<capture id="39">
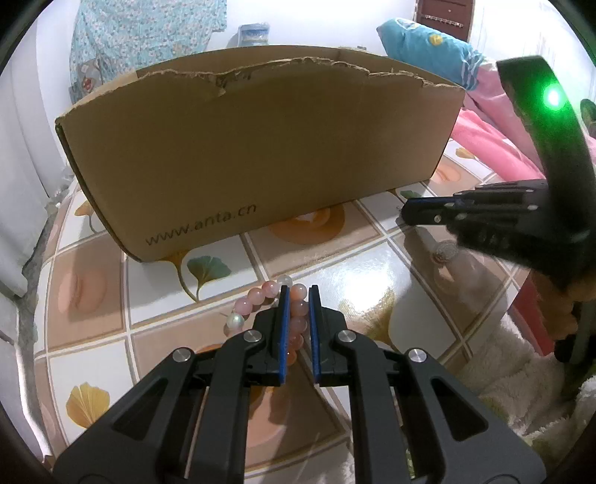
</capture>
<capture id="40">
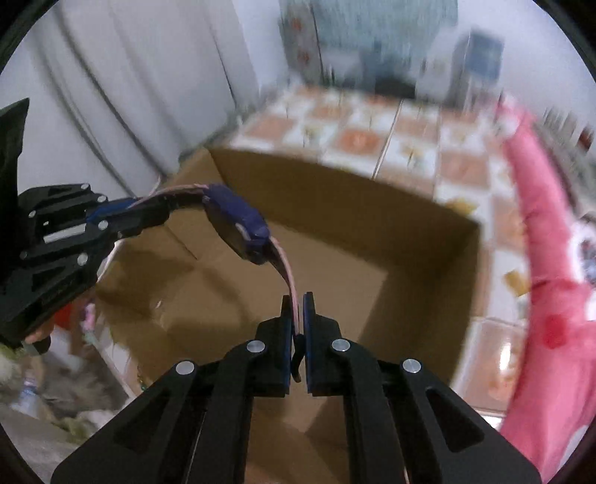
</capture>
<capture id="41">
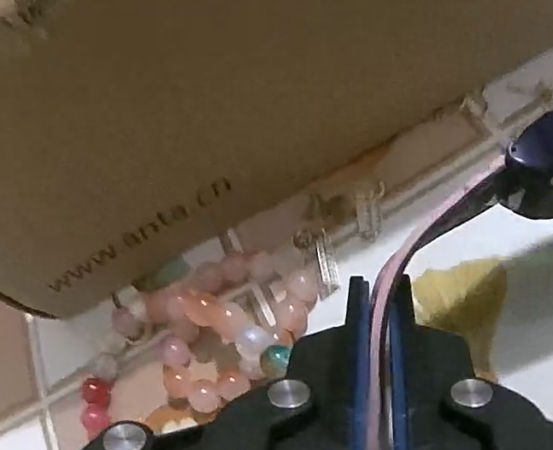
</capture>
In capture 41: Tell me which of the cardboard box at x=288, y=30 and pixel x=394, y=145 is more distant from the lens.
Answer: Pixel x=394, y=145.
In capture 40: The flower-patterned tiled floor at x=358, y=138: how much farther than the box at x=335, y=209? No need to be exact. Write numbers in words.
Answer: Fifteen centimetres.
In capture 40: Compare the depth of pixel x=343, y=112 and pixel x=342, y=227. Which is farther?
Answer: Pixel x=343, y=112.
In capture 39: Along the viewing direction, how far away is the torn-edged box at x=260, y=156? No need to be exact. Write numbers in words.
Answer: Twelve centimetres.
